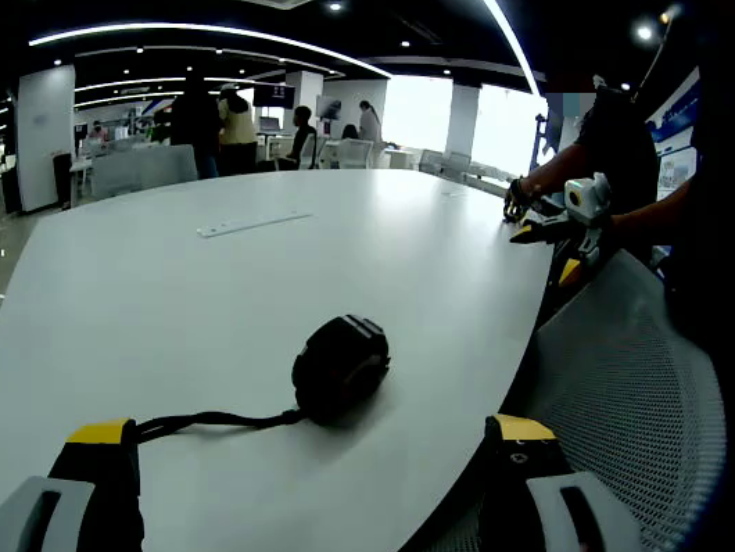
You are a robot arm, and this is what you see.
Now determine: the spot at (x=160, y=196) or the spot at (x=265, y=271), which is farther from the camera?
The spot at (x=160, y=196)
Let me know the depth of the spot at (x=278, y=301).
38.2 cm
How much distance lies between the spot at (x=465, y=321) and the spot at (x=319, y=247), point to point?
29.8 cm
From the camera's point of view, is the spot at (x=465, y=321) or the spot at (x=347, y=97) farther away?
The spot at (x=347, y=97)
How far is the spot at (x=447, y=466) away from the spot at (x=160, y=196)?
100.4 cm
